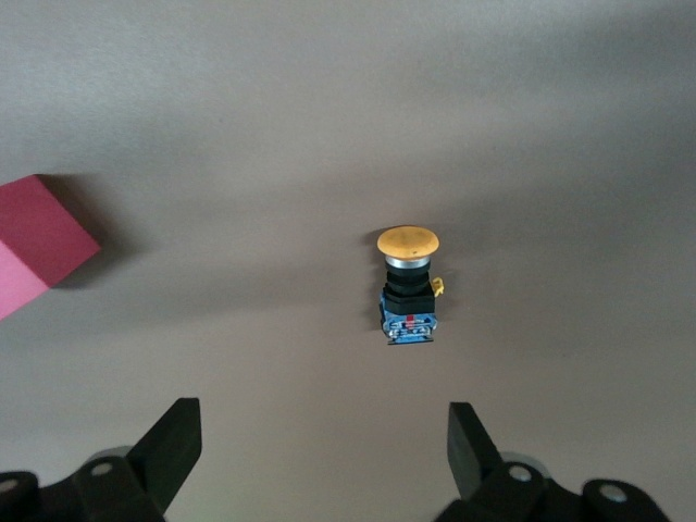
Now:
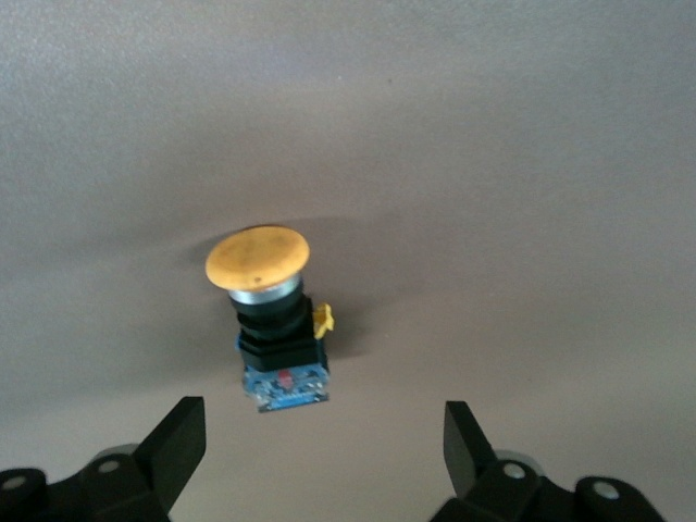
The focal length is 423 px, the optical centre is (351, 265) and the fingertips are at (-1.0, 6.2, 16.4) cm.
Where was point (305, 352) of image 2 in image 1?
[426, 304]
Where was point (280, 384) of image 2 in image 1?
[406, 325]
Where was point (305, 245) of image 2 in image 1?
[436, 238]
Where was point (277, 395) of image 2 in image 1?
[403, 333]
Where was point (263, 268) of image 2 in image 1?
[417, 246]
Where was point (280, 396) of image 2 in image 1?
[404, 334]
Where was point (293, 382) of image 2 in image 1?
[414, 324]
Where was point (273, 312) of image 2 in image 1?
[411, 276]
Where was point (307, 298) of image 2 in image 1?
[428, 272]
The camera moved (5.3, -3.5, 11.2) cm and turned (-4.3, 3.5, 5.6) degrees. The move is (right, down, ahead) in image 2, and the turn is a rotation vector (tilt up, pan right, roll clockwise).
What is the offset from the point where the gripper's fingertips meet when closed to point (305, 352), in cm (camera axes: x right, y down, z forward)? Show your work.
Same point in image 1: (426, 304)
Lens distortion: small
Without the rotation = (426, 304) rotated by (4.3, -3.5, -5.6) degrees = (401, 266)
Disparity in x = 401 - 305 = 96 px
Pixels from centre = 401 - 351 = 50 px
Depth = (focal length * move right - pixels from centre * move ahead) / disparity = (423 * 5.3 - 50 * 11.2) / 96 = (2241.9 - 560) / 96 = 1681.9 / 96 = 17.5 cm
Right of the camera = (x - centre x) * depth / focal length = (305 - 351) * 17.5 / 423 = -1.9 cm
Down from the camera = (y - centre y) * depth / focal length = (352 - 265) * 17.5 / 423 = 3.6 cm
Offset = (right, down, depth) - fingertips = (-1.9, 3.6, 17.5) - (-1.0, 6.2, 16.4) = (-0.9, -2.6, 1.1) cm
Between the fingers? no
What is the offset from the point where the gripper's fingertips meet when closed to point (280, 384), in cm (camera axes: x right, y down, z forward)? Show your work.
Same point in image 1: (406, 325)
Lens distortion: small
Without the rotation = (406, 325) rotated by (4.3, -3.5, -5.6) degrees = (384, 288)
Disparity in x = 384 - 280 = 104 px
Pixels from centre = 384 - 351 = 33 px
Depth = (focal length * move right - pixels from centre * move ahead) / disparity = (423 * 5.3 - 33 * 11.2) / 104 = (2241.9 - 369.6) / 104 = 1872.3 / 104 = 18.0 cm
Right of the camera = (x - centre x) * depth / focal length = (280 - 351) * 18.0 / 423 = -3.0 cm
Down from the camera = (y - centre y) * depth / focal length = (384 - 265) * 18.0 / 423 = 5.1 cm
Offset = (right, down, depth) - fingertips = (-3.0, 5.1, 18.0) - (-1.0, 6.2, 16.4) = (-2.0, -1.1, 1.6) cm
Between the fingers? no
